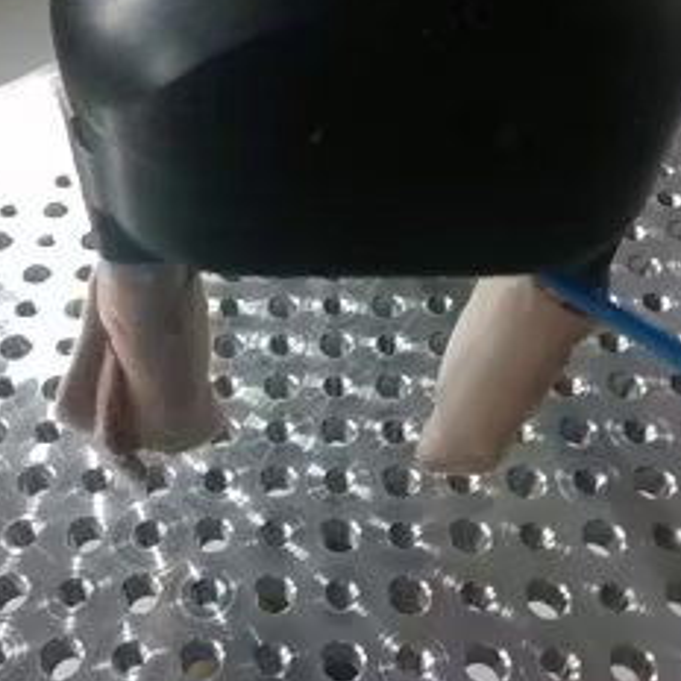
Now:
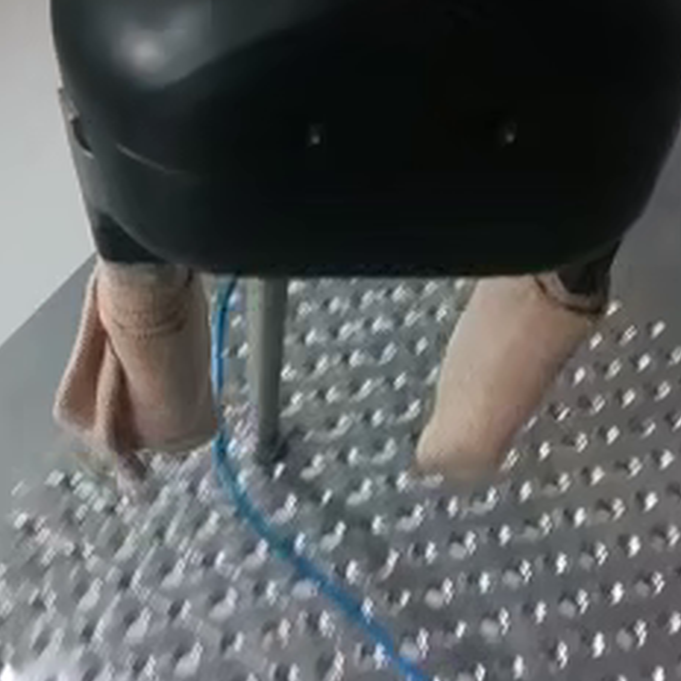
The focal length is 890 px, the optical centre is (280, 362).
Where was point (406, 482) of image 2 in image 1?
hidden
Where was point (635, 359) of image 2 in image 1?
out of view
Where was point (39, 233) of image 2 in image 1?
out of view
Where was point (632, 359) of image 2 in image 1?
out of view
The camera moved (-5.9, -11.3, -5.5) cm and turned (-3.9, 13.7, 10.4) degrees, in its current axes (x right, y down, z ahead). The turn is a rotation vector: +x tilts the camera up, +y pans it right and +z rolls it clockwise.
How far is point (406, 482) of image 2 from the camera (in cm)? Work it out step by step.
Same point in image 1: hidden, so can't triangulate
Depth ~ 32.5 cm
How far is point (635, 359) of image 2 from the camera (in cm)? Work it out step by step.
Same point in image 1: out of view, so can't triangulate
Depth ~ 36.2 cm
